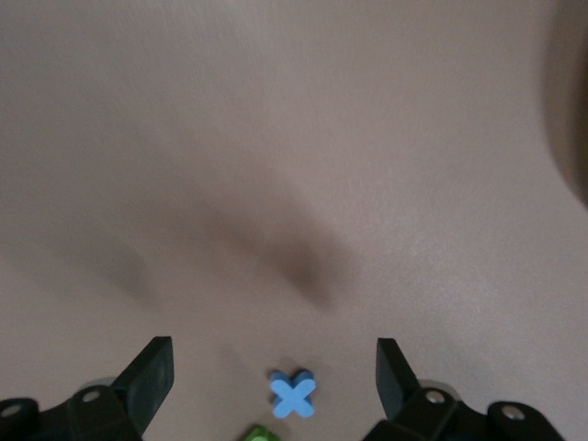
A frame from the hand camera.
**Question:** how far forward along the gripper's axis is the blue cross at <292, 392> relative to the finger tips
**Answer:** 2.5cm

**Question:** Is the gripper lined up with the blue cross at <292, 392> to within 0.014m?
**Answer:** No

